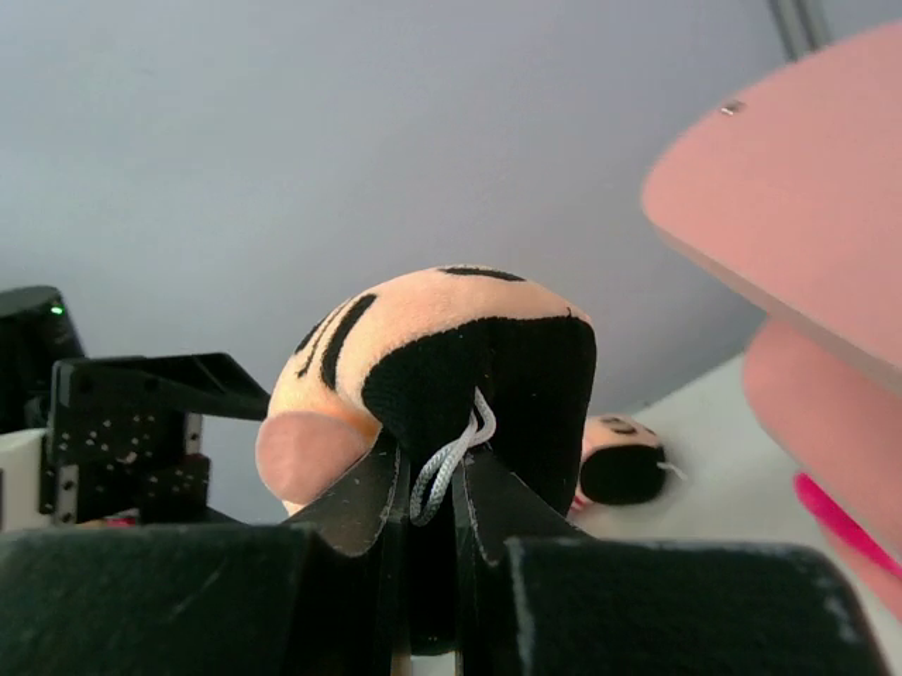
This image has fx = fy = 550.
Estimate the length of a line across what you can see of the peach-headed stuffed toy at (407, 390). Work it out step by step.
True size: about 8.3 cm
Edges: (279, 378), (587, 409)
Size in the image = sqrt((587 - 279)^2 + (409 - 378)^2) = 310 px
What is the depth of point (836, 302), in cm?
18.2
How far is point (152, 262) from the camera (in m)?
0.659
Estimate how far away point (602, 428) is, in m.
0.572
